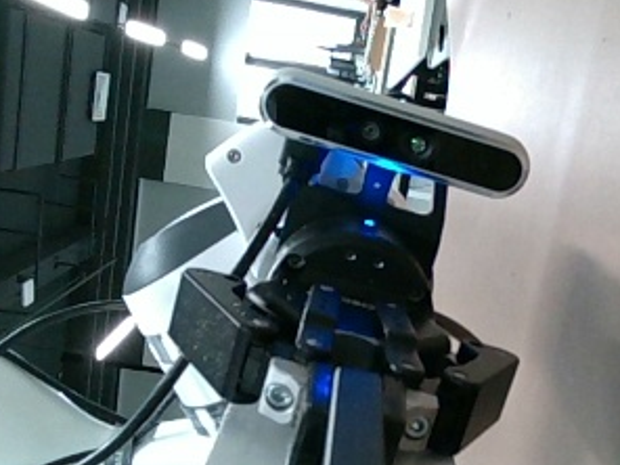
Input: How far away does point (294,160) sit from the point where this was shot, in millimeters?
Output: 313 mm
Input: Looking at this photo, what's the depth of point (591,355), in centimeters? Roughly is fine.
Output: 47 cm
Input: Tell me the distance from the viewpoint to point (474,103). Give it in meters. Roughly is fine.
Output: 1.07 m
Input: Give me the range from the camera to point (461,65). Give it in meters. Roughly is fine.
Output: 1.25 m
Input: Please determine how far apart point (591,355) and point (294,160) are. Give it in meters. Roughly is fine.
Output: 0.25 m
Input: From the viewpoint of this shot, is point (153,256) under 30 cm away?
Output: No
